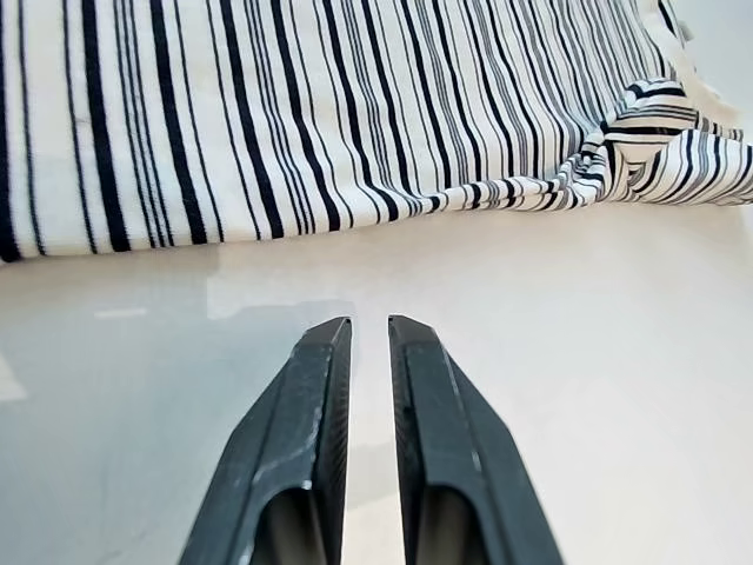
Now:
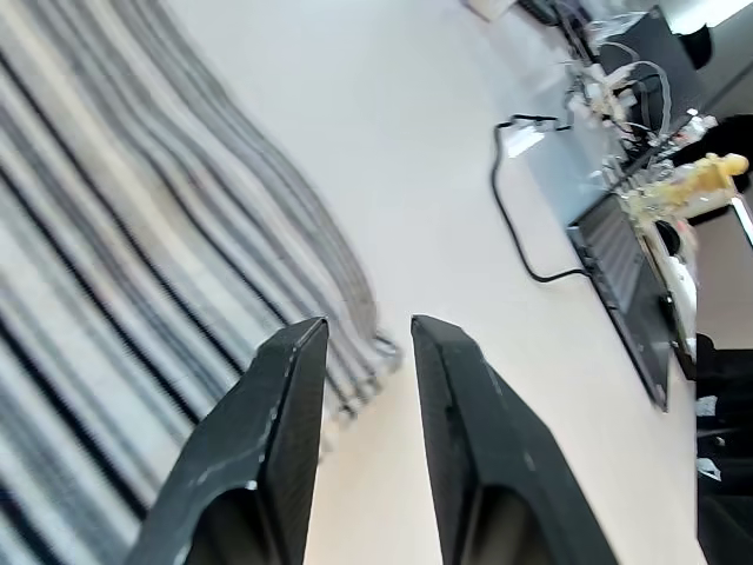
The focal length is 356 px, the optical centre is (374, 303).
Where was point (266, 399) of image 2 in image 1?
on the gripper
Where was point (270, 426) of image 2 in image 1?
on the gripper
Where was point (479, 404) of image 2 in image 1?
on the gripper
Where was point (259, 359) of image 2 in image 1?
on the gripper
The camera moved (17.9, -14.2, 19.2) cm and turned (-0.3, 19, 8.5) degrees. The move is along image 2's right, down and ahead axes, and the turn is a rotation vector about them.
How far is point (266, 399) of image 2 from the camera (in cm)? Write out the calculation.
Match in image 1: it moves with the camera, so can't triangulate
Estimated depth: about 6.3 cm
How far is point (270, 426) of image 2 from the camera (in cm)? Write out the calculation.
Match in image 1: it moves with the camera, so can't triangulate
Estimated depth: about 5.9 cm
